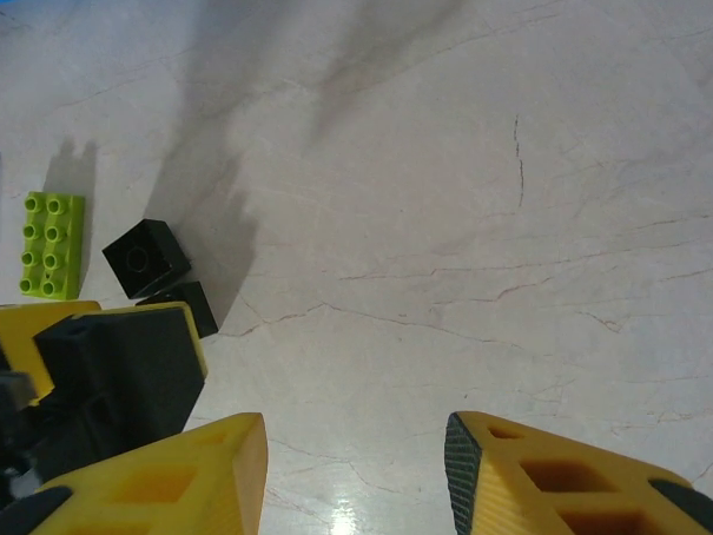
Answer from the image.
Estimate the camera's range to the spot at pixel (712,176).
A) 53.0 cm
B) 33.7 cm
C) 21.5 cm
C) 21.5 cm
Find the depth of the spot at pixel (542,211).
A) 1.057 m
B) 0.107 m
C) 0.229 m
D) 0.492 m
C) 0.229 m
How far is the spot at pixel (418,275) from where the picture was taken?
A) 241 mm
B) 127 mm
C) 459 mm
A) 241 mm
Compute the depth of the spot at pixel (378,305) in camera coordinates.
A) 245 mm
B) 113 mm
A) 245 mm
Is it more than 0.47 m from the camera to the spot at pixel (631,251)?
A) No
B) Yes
A) No
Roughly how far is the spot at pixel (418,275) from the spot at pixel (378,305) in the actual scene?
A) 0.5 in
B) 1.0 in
B) 1.0 in
